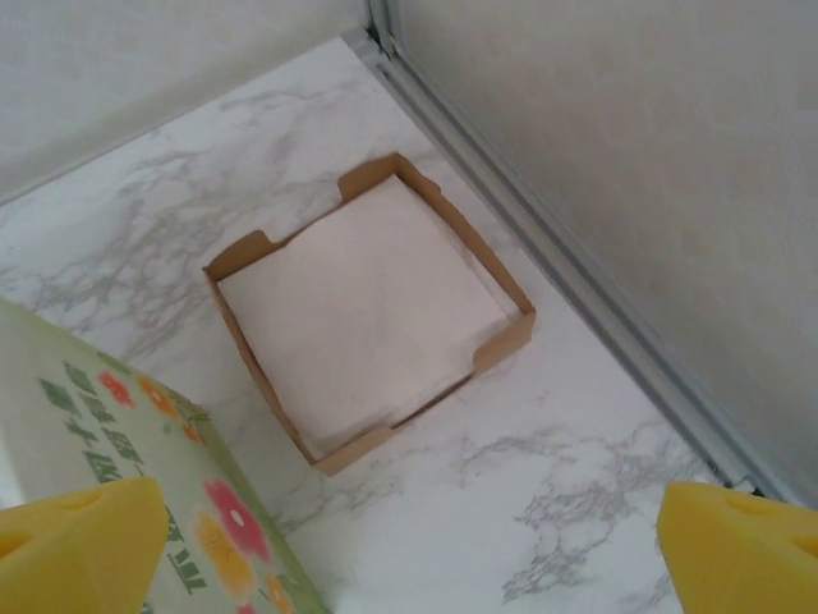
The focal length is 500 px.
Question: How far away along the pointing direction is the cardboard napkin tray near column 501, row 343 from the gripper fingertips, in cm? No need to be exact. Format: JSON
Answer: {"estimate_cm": 27}

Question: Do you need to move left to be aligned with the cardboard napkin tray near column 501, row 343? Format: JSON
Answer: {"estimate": false}

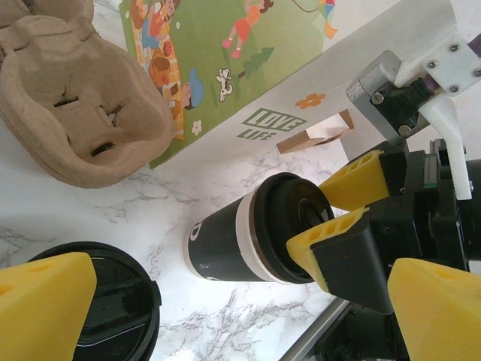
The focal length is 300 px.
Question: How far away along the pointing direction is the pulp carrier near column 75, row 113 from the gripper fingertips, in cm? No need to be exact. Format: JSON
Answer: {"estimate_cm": 16}

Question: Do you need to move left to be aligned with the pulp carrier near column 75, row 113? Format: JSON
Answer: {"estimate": true}

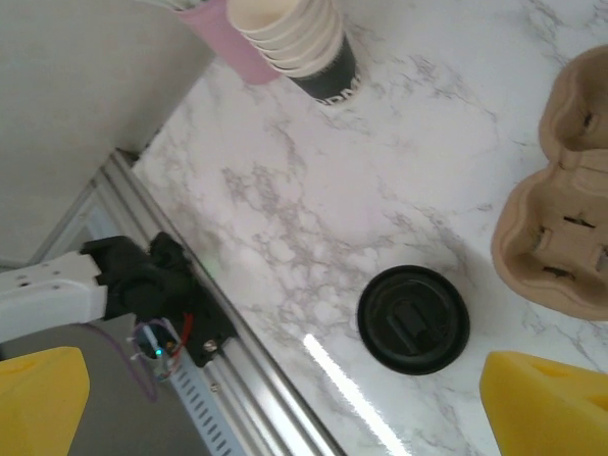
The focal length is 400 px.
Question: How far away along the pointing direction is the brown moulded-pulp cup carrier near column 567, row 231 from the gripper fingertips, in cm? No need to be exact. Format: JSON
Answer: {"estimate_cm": 23}

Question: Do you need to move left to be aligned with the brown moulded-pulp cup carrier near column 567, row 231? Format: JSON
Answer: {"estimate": false}

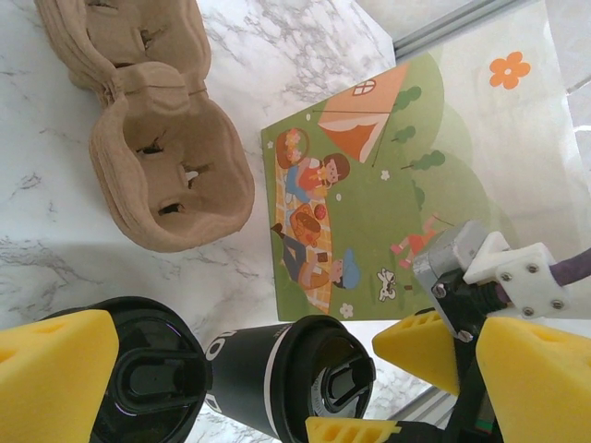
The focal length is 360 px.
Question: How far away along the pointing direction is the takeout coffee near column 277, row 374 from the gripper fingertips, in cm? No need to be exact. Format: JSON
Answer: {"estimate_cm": 7}

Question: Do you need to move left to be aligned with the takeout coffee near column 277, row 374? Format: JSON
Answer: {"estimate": true}

